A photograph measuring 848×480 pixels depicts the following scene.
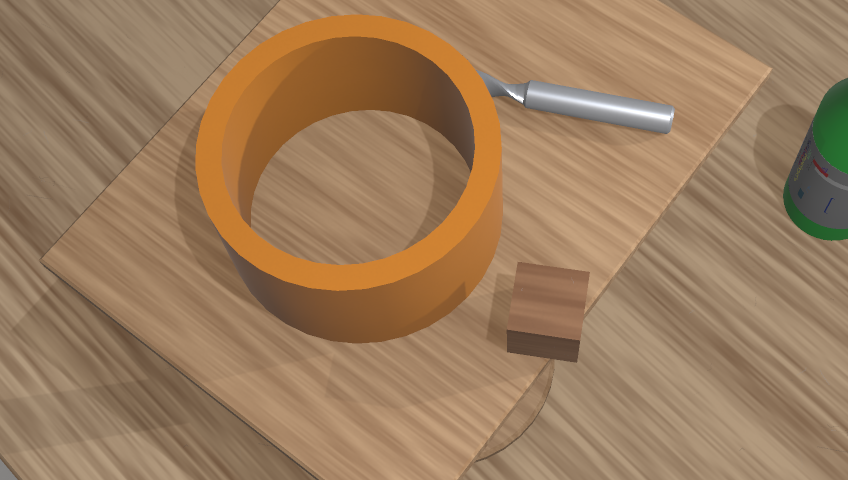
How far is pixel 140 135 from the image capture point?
27.86 inches

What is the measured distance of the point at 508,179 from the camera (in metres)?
0.446

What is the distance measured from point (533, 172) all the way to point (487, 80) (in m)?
0.035

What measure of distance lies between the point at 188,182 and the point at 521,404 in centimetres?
23.8

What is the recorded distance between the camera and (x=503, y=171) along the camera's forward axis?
44.7 centimetres

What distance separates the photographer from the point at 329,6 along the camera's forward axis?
476 mm

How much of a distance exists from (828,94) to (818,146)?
0.077ft

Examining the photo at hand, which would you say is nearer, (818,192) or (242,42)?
(242,42)

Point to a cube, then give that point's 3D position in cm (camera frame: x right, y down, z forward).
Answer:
(547,311), at (3.7, 2.1, 40.4)

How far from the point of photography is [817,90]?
693 millimetres

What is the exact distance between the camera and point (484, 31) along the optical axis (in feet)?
1.536

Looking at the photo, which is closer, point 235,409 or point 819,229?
point 235,409

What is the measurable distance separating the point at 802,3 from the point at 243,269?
0.422 meters

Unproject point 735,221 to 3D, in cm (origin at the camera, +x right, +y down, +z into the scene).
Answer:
(15.5, -0.9, 66.8)

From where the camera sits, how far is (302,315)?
41.1 cm

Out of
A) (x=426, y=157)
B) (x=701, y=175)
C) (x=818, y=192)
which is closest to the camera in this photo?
(x=426, y=157)

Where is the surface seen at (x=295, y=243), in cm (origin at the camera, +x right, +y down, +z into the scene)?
(-4.2, 0.1, 44.2)

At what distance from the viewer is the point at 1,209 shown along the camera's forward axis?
2.284 ft
